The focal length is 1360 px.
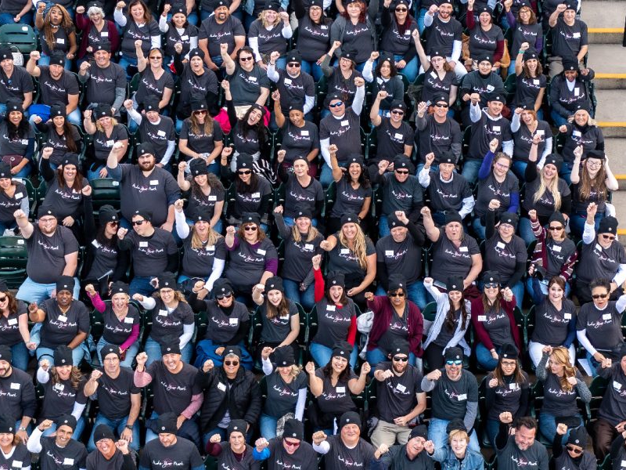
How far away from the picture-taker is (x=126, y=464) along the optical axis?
505 inches

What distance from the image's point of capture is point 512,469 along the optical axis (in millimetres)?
13019

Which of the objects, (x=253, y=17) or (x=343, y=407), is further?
(x=253, y=17)

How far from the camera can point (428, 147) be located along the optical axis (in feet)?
52.0

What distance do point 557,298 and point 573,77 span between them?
3.50m

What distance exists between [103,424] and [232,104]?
15.5 feet

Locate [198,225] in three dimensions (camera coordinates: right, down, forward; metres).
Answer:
(-1.23, -0.10, 14.60)

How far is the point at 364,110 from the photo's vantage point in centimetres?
1647

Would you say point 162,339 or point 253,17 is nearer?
point 162,339

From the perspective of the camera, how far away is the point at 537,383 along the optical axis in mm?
13604

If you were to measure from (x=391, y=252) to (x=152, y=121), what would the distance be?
11.1ft

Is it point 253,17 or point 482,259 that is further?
point 253,17

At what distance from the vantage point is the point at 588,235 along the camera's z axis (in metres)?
14.5

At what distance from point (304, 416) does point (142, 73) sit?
17.2 feet

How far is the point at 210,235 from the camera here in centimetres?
1467

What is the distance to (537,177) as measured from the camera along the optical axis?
1517 centimetres

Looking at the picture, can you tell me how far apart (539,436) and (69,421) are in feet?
15.3

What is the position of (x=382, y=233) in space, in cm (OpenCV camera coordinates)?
(78, -1, 1538)

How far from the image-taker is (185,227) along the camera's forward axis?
14863mm

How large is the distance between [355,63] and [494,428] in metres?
5.46

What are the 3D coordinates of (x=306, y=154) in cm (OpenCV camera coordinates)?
(-8, -94, 1589)
